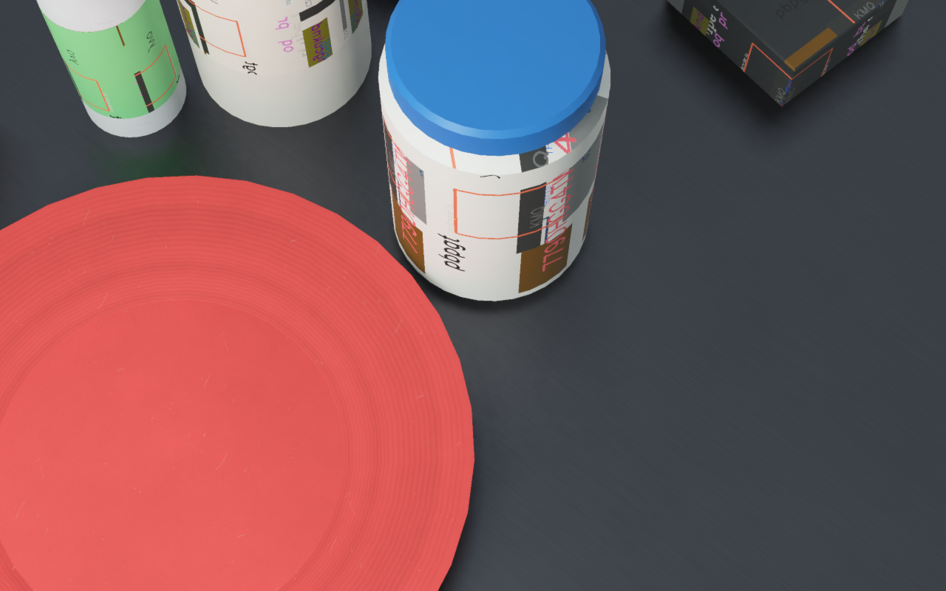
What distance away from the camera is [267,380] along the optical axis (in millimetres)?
562

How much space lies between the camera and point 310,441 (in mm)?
552

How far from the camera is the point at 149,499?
542 mm

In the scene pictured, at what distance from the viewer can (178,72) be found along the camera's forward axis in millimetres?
604

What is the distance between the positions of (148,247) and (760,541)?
0.265 metres

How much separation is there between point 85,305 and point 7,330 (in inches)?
1.23

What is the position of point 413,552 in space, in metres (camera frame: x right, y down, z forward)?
(-0.022, 0.093, 0.523)

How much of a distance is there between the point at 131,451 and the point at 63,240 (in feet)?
0.302

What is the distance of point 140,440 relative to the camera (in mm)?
551

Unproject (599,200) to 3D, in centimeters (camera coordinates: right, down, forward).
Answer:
(5.2, -3.9, 60.0)

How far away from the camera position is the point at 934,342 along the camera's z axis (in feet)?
1.881

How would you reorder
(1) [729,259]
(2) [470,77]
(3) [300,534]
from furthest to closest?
(1) [729,259] → (3) [300,534] → (2) [470,77]

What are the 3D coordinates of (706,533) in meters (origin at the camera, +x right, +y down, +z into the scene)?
(0.087, 0.089, 0.541)

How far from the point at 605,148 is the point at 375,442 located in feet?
0.535

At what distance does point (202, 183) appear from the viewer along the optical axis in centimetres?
58.4

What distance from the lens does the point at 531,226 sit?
0.521m

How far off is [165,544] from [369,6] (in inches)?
10.00

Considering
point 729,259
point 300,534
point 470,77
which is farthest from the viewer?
point 729,259

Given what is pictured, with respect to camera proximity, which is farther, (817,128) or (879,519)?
(817,128)

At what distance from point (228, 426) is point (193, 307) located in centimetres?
5.3

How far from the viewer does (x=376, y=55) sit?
629 mm

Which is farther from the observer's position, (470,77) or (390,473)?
(390,473)

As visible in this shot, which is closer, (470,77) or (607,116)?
(470,77)
